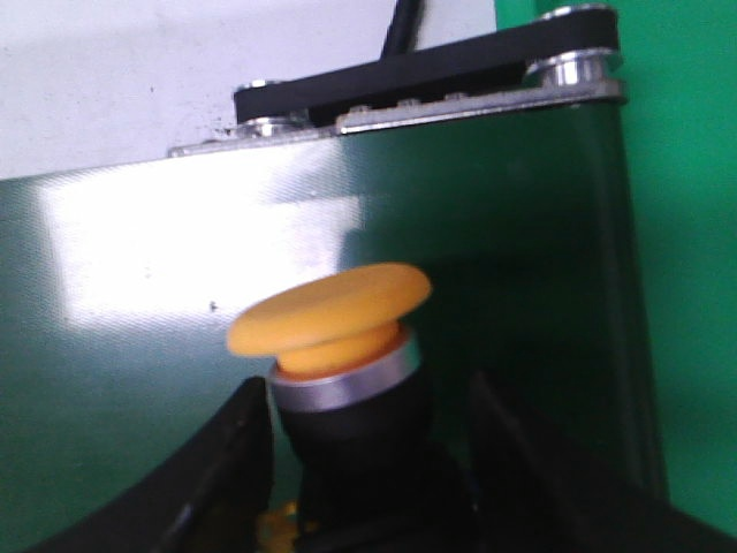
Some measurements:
From the camera, how far is the spot at pixel 116,361, in meters? Return JSON.

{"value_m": 0.165}

Ranking the spot at pixel 312,313 and the spot at pixel 63,316 by distance from the camera, which comes out farther? Return JSON.

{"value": "spot at pixel 63,316"}

Camera-to-spot at pixel 363,281 range, in meters? Return JSON.

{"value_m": 0.104}

Distance of the spot at pixel 615,400 from camera < 0.09 m? Return JSON.

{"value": false}

Checking: how far is the spot at pixel 394,499 from my camera right now, in meters? Return JSON.

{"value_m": 0.095}

How far would I have to move to get from the spot at pixel 615,400 to the spot at pixel 116,361 in a straight line, in meters? Return JSON.

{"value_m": 0.140}

Range to the spot at pixel 576,300, in meters? Return JSON.

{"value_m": 0.157}

How distant is the spot at pixel 394,499 from the spot at pixel 363,281, in meters? Return JSON.

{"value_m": 0.038}

